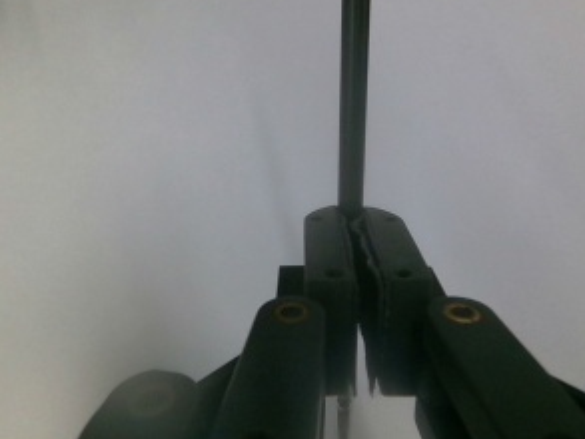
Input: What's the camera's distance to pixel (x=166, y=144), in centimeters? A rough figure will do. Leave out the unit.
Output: 23
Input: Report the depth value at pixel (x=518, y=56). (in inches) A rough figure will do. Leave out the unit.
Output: 9
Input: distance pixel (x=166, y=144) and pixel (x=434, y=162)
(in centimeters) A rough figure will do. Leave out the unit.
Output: 14
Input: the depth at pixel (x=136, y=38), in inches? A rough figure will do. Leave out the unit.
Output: 10
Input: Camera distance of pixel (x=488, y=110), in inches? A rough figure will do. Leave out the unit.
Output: 9
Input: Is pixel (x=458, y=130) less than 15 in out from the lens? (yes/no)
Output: yes
